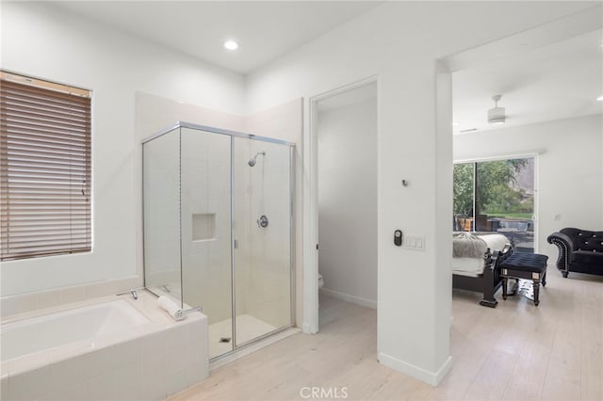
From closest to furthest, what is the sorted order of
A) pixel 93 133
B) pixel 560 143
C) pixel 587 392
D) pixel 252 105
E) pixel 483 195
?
pixel 587 392 < pixel 93 133 < pixel 252 105 < pixel 560 143 < pixel 483 195

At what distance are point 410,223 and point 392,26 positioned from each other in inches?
59.3

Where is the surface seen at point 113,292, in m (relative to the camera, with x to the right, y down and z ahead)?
(-1.66, 0.81, 2.65)

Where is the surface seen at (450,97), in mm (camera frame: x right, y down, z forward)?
(1153, -796, 2318)

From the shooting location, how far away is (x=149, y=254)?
9.23 feet

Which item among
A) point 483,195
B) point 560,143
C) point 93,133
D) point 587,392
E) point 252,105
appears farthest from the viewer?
point 483,195

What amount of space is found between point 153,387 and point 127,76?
2546 mm

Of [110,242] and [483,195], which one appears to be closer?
[110,242]

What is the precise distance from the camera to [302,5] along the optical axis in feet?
7.84

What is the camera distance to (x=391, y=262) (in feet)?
7.57

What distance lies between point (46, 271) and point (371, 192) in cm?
327

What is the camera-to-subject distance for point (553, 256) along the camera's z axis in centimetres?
566

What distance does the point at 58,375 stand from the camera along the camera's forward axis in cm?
162

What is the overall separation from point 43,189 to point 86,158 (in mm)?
386

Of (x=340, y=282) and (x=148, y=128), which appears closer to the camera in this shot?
(x=148, y=128)

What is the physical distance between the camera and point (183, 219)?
2.63 m

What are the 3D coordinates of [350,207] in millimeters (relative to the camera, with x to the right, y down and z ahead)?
(659, 94, 3998)

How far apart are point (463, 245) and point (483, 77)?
207 centimetres

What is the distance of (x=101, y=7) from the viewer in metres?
2.40

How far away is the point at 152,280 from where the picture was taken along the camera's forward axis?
2770 millimetres

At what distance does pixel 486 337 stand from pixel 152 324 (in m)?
2.93

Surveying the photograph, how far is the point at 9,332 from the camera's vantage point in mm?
2037

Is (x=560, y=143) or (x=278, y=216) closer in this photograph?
(x=278, y=216)
